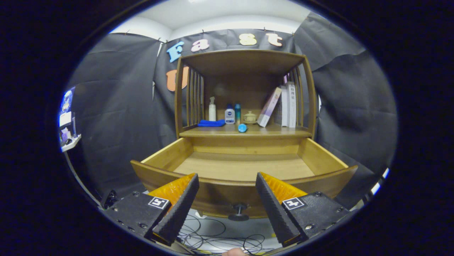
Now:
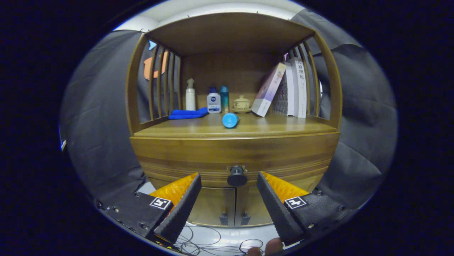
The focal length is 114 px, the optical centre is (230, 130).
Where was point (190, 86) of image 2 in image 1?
[212, 103]
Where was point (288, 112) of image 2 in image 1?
[283, 124]
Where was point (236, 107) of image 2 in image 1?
[246, 120]
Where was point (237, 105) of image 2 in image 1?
[246, 118]
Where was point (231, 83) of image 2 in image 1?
[242, 101]
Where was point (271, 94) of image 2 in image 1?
[270, 111]
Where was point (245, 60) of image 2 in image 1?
[253, 82]
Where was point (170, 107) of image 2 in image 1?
[198, 117]
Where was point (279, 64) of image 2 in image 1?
[276, 88]
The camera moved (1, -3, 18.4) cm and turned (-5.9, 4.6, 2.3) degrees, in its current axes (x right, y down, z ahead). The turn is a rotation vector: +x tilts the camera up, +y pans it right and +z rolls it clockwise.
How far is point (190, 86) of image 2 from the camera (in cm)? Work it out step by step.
Match in image 1: (212, 103)
Lens distortion: too large to triangulate
Estimated depth ≈ 47.5 cm
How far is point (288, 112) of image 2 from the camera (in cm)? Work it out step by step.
Match in image 1: (283, 124)
Lens distortion: too large to triangulate
Estimated depth ≈ 37.6 cm
